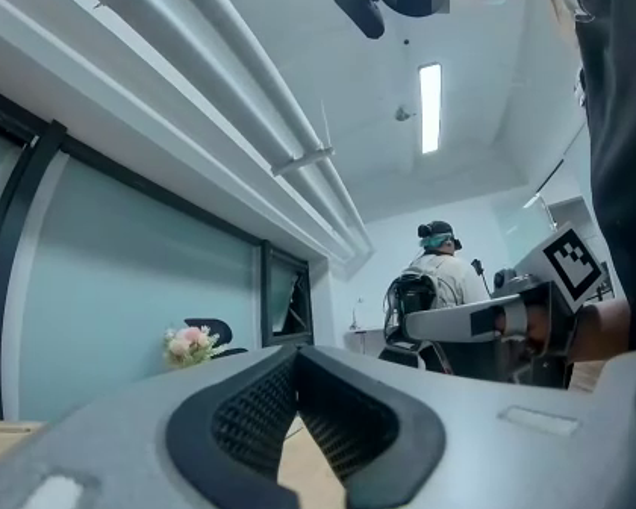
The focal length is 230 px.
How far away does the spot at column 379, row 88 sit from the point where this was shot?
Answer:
Approximately 2.140 meters.
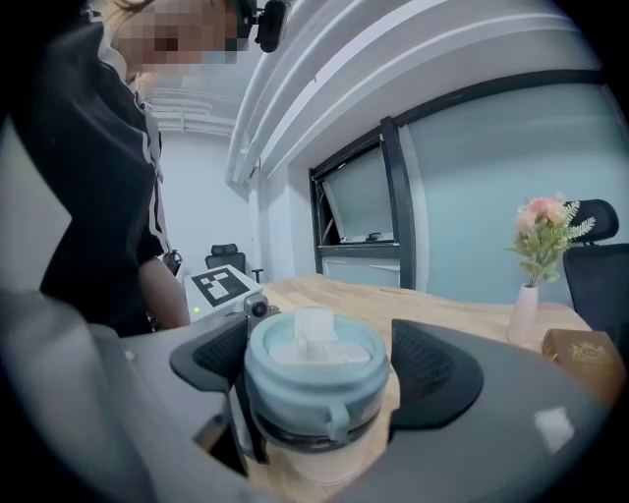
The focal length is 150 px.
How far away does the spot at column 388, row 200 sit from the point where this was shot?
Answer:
Approximately 1.081 meters.
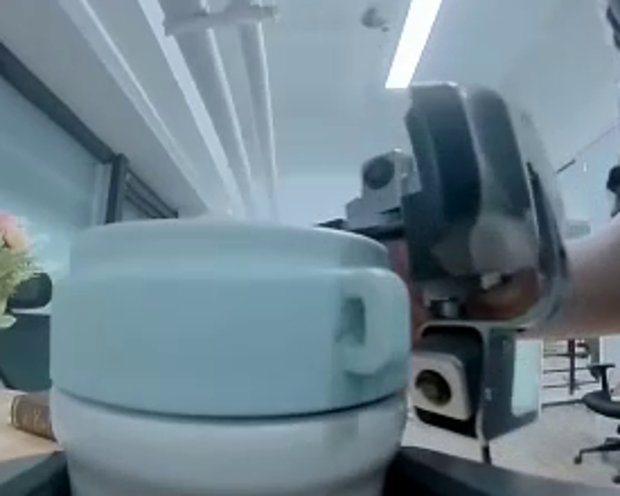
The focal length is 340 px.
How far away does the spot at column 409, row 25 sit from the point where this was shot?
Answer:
Approximately 2.149 meters.
